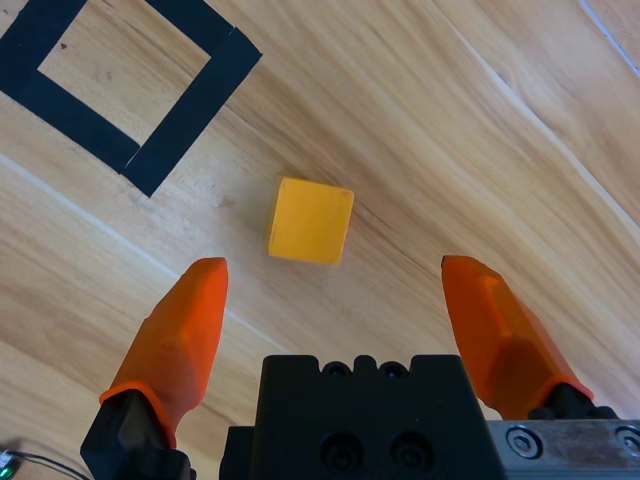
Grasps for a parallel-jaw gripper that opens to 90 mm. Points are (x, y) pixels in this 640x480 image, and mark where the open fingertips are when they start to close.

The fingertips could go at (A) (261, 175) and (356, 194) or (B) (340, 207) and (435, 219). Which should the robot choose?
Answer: A

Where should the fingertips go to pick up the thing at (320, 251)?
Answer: [[252, 206], [354, 224]]

